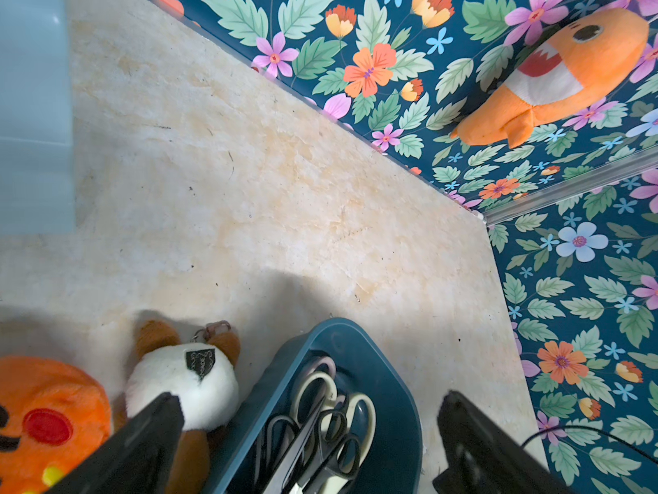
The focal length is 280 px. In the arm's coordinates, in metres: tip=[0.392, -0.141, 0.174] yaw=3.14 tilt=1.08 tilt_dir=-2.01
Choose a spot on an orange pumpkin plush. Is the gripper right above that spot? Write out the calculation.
Orange pumpkin plush: pixel (22, 414)
Where the gripper would land: (201, 400)
Offset right in the picture ≈ -0.082 m
Offset up in the picture ≈ -0.004 m
Picture right, in the arm's axes = (cos(yaw), sin(yaw)) = (cos(3.14), sin(3.14)) = (-1.000, 0.002)
Picture up, in the arm's axes = (-sin(yaw), cos(yaw)) = (-0.002, -1.000)
Move = offset right × picture right + offset up × picture up = -0.082 × (-1.000, 0.002) + (-0.004) × (-0.002, -1.000) = (0.082, 0.004) m
New position = tip + move = (0.392, -0.141) + (0.082, 0.004) = (0.474, -0.137) m
Length of the move = √(0.082² + 0.004²) = 0.082 m
Lined up (within 0.02 m)? 0.082 ≥ 0.02, so no
